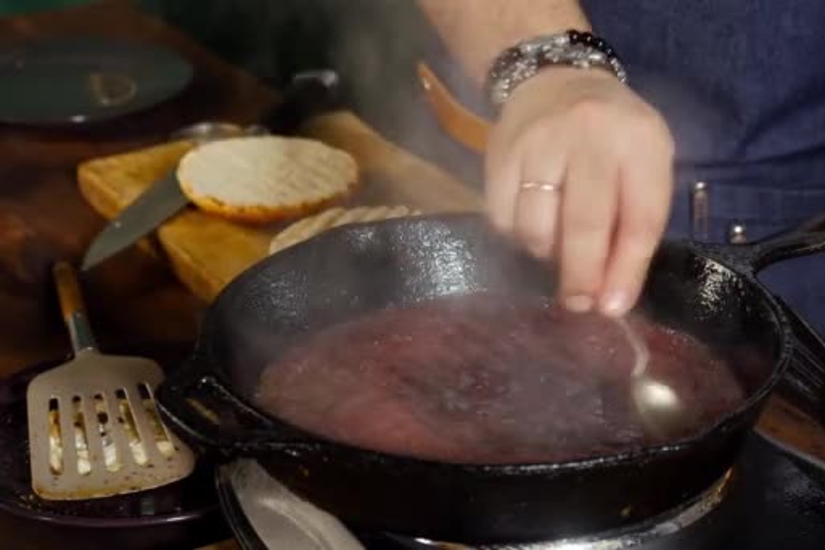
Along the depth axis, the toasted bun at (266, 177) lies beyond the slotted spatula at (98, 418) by 28.4 cm.
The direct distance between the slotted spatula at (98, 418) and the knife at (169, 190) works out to 30.7 cm.
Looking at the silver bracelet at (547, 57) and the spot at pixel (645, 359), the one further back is the silver bracelet at (547, 57).
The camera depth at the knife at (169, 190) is 118.6 cm.
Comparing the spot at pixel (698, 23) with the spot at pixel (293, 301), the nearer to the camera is the spot at pixel (293, 301).
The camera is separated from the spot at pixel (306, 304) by 89.8 cm.
